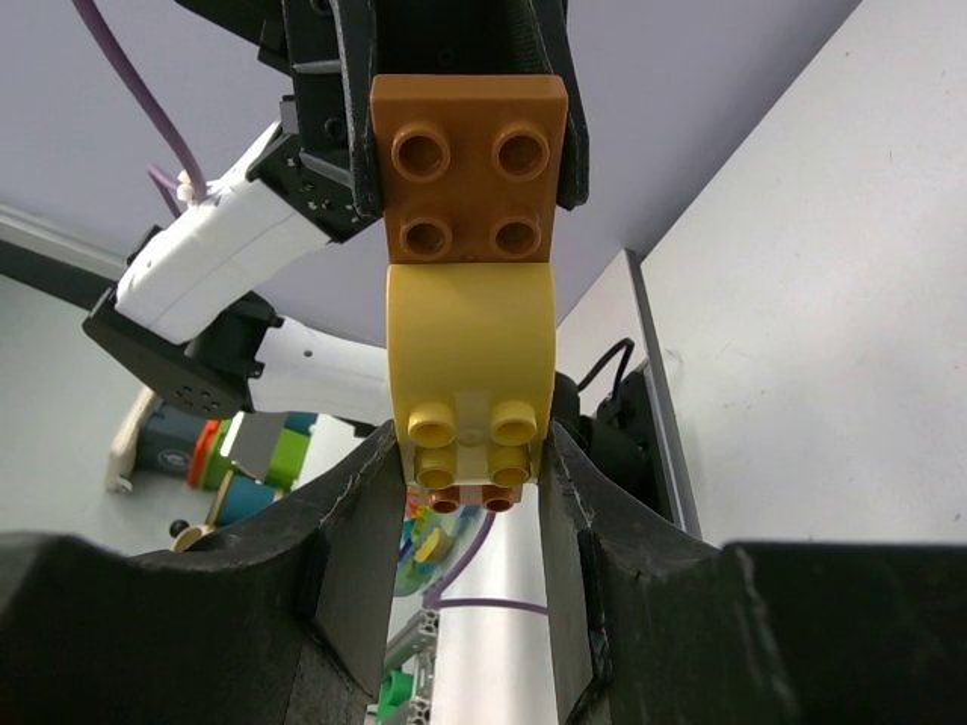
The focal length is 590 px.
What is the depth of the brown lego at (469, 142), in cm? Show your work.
Actual size ~ 3.3 cm
Edges: (469, 76), (469, 262)
Apparent size = 262 - 76 = 186 px
Distance from the camera = focal length * actual size / apparent size = 590 * 3.3 / 186 = 10.5 cm
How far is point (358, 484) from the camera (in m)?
0.098
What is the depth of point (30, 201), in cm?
68.7
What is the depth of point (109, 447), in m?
2.363
